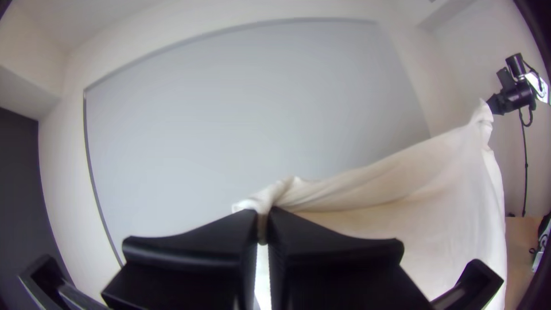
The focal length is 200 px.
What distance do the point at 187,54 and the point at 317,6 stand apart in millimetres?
755

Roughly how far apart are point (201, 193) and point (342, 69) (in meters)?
0.844

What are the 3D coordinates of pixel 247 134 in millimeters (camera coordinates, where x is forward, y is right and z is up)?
(768, -57, 95)

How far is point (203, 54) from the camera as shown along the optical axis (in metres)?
0.774

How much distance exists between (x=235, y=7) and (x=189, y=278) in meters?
1.116

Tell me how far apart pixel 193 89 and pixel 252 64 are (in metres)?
0.275

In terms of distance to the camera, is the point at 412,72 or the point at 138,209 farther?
the point at 412,72

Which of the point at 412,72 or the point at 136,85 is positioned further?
the point at 412,72

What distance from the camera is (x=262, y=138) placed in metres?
0.771

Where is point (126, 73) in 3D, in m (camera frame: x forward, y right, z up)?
(0.746, -0.668, 0.421)

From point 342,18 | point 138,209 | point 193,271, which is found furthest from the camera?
point 342,18

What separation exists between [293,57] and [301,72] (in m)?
0.081

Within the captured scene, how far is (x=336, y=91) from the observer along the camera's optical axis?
0.809 m

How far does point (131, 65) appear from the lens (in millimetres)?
749

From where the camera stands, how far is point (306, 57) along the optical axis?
2.644ft

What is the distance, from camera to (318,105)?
79.7 centimetres

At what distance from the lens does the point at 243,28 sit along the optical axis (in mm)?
793

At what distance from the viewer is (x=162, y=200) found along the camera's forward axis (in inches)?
28.73

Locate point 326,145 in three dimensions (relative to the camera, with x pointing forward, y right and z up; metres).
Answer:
(0.792, 0.268, 0.056)

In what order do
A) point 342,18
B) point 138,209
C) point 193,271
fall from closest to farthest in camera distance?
1. point 193,271
2. point 138,209
3. point 342,18

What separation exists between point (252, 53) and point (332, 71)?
1.225 ft

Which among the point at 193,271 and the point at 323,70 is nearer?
the point at 193,271

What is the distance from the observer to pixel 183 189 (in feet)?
2.424
